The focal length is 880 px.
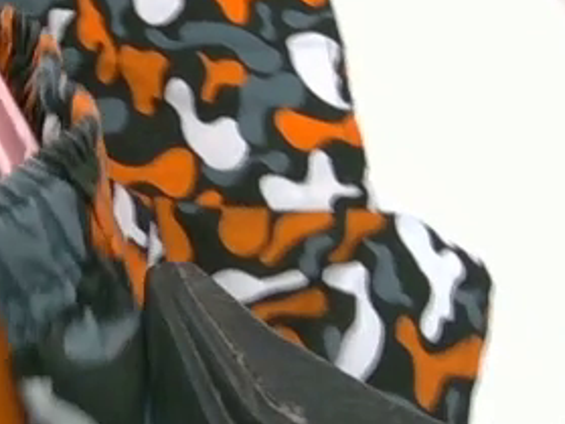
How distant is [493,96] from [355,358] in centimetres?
18.9

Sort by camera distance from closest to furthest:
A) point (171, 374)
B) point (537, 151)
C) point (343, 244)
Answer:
point (171, 374) → point (343, 244) → point (537, 151)

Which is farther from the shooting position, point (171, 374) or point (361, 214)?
point (361, 214)

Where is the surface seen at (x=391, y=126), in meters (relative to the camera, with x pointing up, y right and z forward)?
(0.047, 0.056, 0.505)

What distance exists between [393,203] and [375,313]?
85 millimetres

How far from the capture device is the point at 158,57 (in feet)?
1.52

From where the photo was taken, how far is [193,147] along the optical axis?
456 mm

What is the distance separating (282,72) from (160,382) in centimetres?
36.9

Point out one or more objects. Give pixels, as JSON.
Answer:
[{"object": "cloth", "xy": [39, 347]}]

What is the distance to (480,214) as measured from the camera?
1.639 ft

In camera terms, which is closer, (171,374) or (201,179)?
(171,374)

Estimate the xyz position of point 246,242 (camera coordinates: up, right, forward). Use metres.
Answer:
(-0.015, -0.019, 0.440)

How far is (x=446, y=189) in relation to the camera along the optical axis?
50.0cm

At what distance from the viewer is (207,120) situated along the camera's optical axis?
46.3cm

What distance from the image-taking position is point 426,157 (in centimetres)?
50.4

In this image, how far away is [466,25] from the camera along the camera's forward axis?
0.54 meters

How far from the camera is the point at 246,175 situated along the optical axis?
45.7 cm

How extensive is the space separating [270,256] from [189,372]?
328 millimetres
